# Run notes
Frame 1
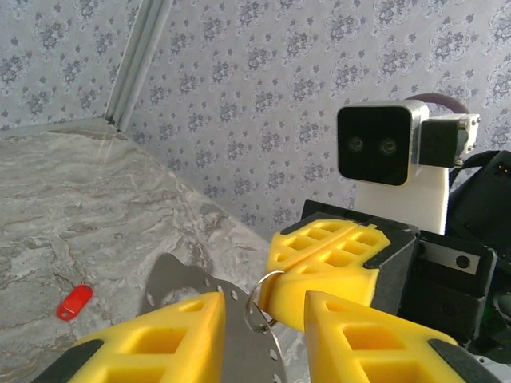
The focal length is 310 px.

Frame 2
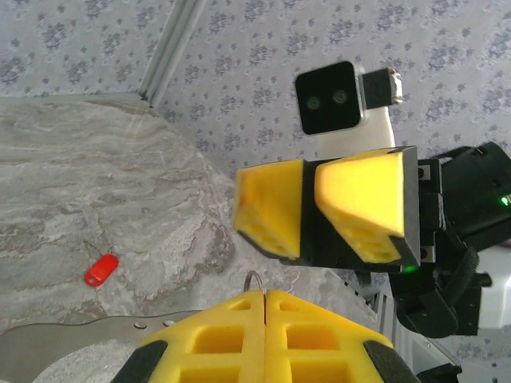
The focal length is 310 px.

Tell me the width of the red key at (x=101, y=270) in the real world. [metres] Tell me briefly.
Approximately 0.024 meters.
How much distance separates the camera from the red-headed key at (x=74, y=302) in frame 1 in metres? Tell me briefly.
That's 0.364 meters.
